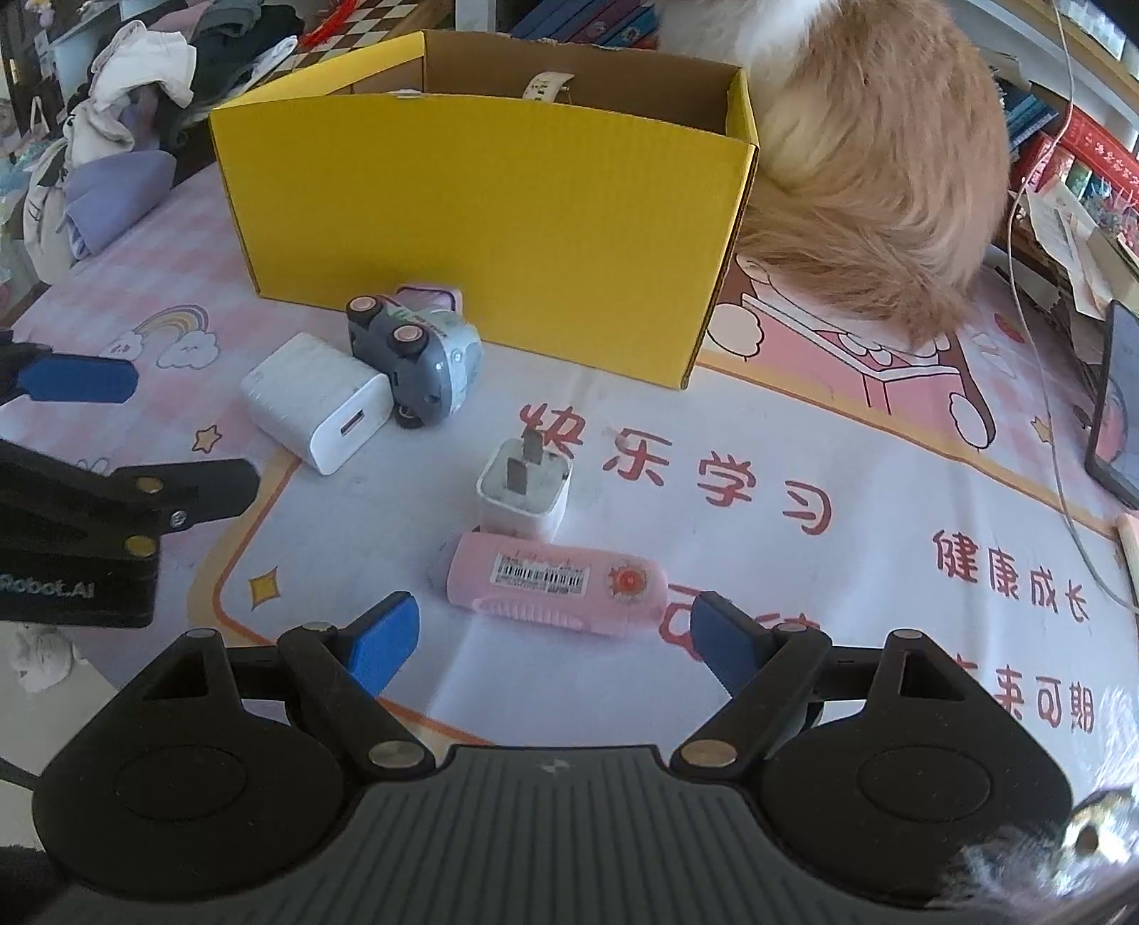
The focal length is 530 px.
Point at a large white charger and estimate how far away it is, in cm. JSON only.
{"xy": [314, 403], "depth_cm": 18.0}
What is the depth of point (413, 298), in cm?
20.6
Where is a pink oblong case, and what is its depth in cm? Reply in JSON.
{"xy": [556, 582], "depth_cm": 15.6}
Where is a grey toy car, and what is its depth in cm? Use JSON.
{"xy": [421, 363], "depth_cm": 18.2}
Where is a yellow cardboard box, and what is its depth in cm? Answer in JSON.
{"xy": [492, 214], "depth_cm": 18.2}
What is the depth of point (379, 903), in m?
0.03
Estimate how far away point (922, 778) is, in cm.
4.2
